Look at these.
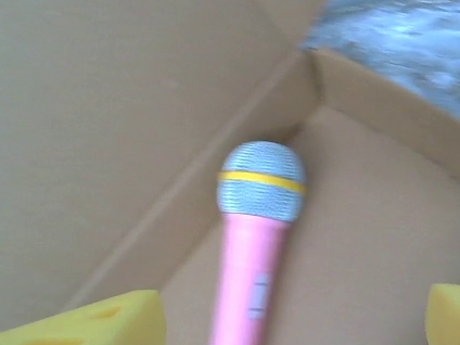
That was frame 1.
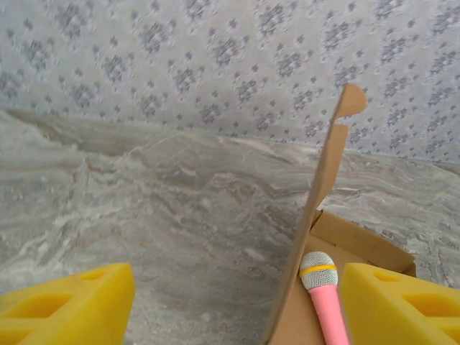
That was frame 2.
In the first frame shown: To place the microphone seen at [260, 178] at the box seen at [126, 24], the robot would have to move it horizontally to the left in the image.
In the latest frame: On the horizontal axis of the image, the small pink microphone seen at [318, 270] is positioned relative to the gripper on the right.
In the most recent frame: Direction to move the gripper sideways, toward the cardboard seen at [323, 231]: right.
